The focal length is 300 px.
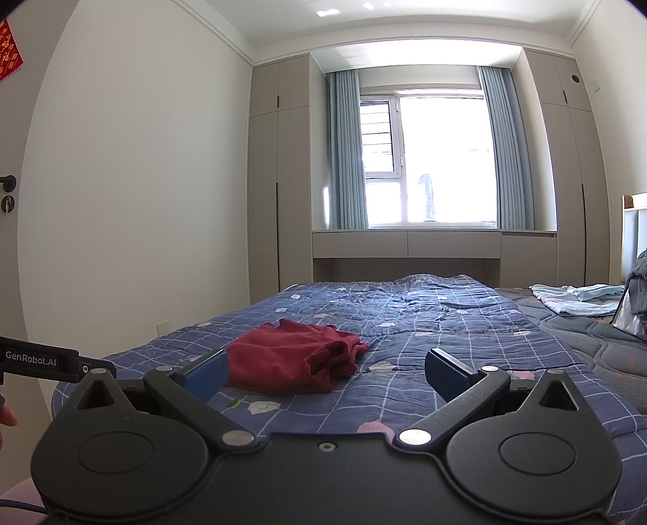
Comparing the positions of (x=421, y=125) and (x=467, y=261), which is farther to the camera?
(x=421, y=125)

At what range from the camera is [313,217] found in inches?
89.25

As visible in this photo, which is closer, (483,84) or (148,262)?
(148,262)

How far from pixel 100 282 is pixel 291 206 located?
1.489 m

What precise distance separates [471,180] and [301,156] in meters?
1.459

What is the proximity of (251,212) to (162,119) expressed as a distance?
110.4cm

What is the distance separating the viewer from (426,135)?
2436 millimetres

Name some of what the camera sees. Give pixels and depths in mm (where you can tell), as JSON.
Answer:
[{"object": "bright window", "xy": [429, 162]}, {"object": "bed", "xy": [465, 343], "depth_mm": 583}]

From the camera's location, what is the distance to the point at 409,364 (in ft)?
1.665

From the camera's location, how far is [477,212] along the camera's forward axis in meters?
2.335

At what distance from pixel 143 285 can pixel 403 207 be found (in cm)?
210.2

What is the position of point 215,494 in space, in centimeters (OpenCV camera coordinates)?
(-2.0, 3.7, 3.9)

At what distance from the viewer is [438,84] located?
2.298 metres

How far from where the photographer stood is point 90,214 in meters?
1.014

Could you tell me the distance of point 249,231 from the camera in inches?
92.98

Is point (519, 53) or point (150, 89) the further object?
point (519, 53)

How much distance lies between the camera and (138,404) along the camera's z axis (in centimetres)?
7.5

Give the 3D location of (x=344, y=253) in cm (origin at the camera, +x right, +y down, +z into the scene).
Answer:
(10.1, -17.3, 219.4)
